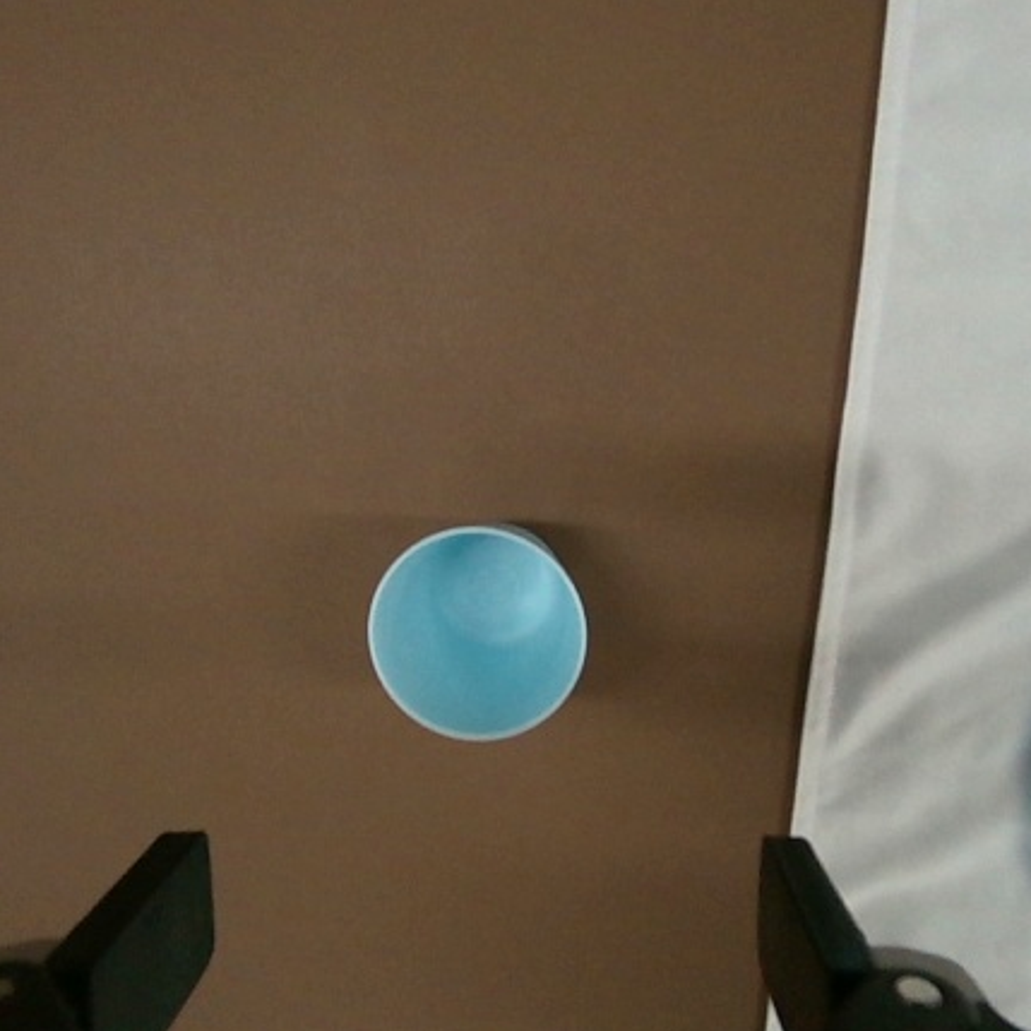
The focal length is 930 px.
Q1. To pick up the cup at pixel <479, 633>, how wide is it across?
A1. Around 3.3 inches across.

